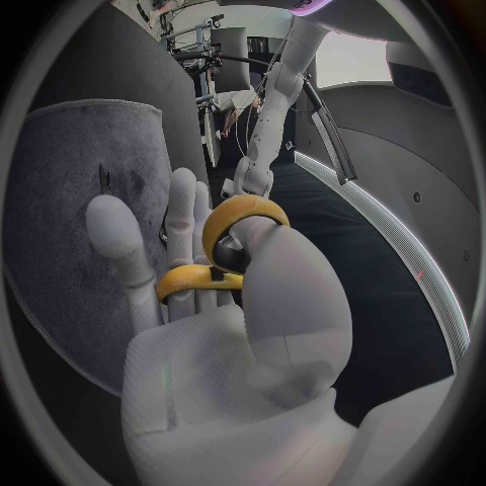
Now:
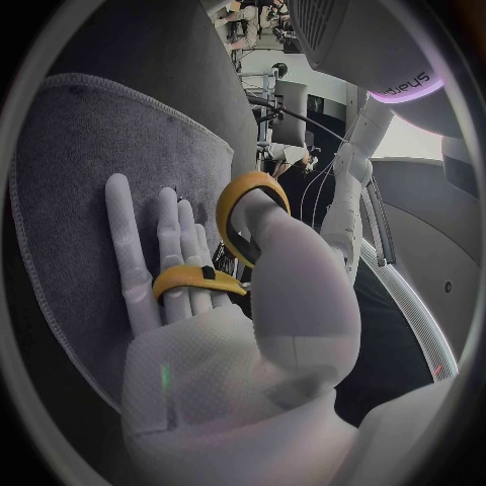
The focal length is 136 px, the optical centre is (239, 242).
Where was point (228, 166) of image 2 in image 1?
[158, 127]
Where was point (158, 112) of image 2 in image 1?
[71, 109]
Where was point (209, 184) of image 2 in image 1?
[138, 150]
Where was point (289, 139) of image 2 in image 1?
[233, 84]
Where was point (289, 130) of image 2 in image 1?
[231, 75]
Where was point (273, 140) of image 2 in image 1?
[218, 90]
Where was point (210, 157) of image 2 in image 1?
[133, 125]
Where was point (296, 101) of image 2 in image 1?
[235, 46]
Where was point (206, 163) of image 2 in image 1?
[129, 132]
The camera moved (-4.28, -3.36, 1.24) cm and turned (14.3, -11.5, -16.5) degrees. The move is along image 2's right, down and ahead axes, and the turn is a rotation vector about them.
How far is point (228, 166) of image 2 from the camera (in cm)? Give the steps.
In image 1: (158, 127)
Lens distortion: too large to triangulate
Depth by eye ~ 28.1 cm
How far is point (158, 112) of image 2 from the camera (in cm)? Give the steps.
In image 1: (71, 109)
Lens distortion: too large to triangulate
Depth by eye ~ 8.7 cm
